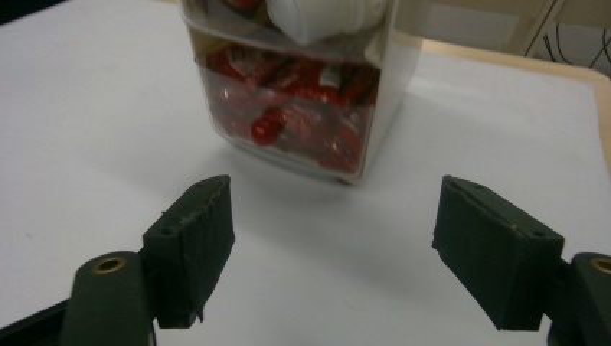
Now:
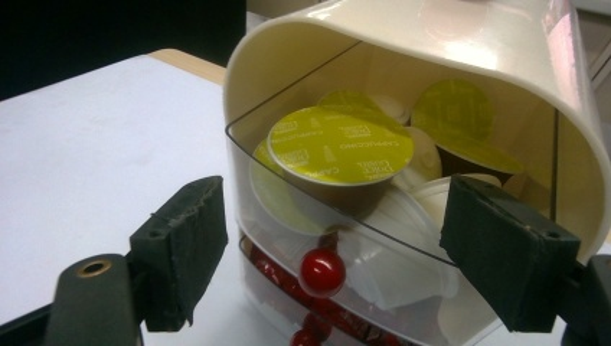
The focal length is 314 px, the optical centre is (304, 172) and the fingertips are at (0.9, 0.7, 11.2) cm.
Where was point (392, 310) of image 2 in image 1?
[318, 44]
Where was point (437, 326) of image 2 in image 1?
[363, 57]
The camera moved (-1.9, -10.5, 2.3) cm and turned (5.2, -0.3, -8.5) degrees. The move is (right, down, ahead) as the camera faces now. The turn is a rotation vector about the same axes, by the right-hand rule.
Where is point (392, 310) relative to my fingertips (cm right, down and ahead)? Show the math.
In image 1: (318, 44)
Lens distortion: small
Without the rotation = (318, 44) rotated by (-5.2, 0.3, 8.5) degrees = (335, 79)
Parallax in y = 79 - 310 = -231 px
Pixels from centre = 79 - 172 = -93 px
Depth = (focal length × move down - pixels from centre × move ahead) / parallax = (314 × (-10.5) - (-93) × 2.3) / (-231) = (-3297 - (-213.9)) / (-231) = -3083.1 / (-231) = 13.3 cm
Right of the camera = (x - centre x) × depth / focal length = (392 - 304) × 13.3 / 314 = 3.7 cm
Down from the camera = (y - centre y) × depth / focal length = (310 - 172) × 13.3 / 314 = 5.8 cm
Offset = (right, down, depth) - fingertips = (3.7, 5.8, 13.3) - (0.9, 0.7, 11.2) = (2.8, 5.1, 2.1) cm
Between the fingers? no
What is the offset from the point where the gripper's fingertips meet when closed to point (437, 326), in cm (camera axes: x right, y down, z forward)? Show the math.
In image 1: (363, 57)
Lens distortion: small
Without the rotation = (363, 57) rotated by (-5.2, 0.3, 8.5) degrees = (377, 98)
Parallax in y = 98 - 326 = -228 px
Pixels from centre = 98 - 172 = -74 px
Depth = (focal length × move down - pixels from centre × move ahead) / parallax = (314 × (-10.5) - (-74) × 2.3) / (-228) = (-3297 - (-170.2)) / (-228) = -3126.8 / (-228) = 13.7 cm
Right of the camera = (x - centre x) × depth / focal length = (437 - 304) × 13.7 / 314 = 5.8 cm
Down from the camera = (y - centre y) × depth / focal length = (326 - 172) × 13.7 / 314 = 6.7 cm
Offset = (right, down, depth) - fingertips = (5.8, 6.7, 13.7) - (0.9, 0.7, 11.2) = (4.9, 6.0, 2.5) cm
Between the fingers? no
